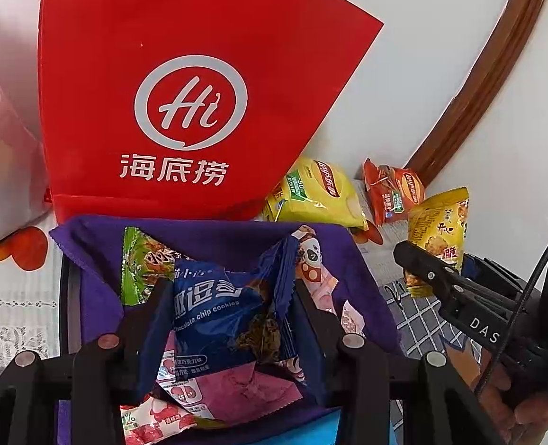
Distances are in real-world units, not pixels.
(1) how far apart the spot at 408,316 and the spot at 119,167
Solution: 42 centimetres
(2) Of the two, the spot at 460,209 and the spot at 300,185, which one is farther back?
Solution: The spot at 300,185
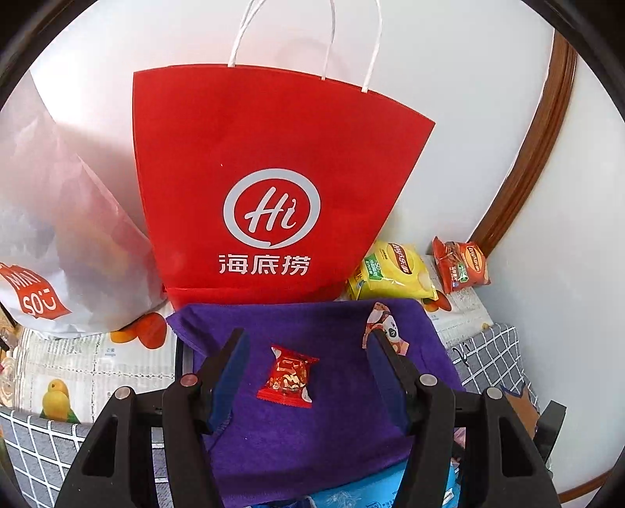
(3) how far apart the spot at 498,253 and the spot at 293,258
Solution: 59 centimetres
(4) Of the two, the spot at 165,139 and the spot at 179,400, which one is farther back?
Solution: The spot at 165,139
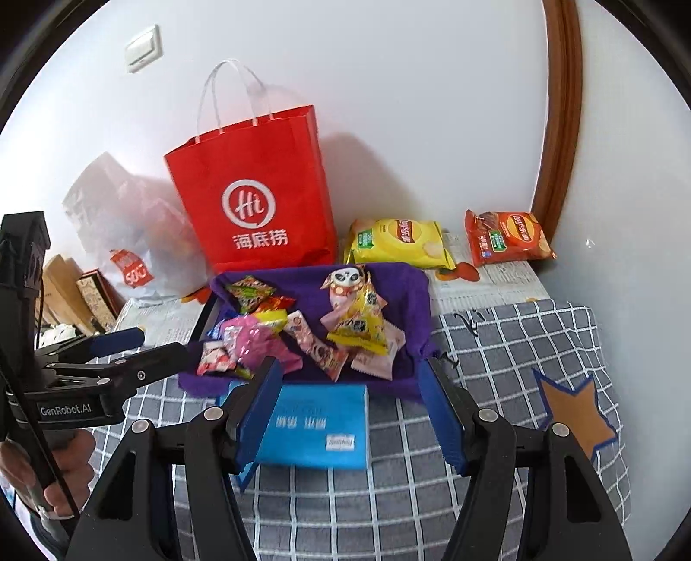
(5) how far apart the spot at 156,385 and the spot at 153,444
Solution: 38 centimetres
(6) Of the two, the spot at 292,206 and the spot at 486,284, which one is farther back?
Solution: The spot at 486,284
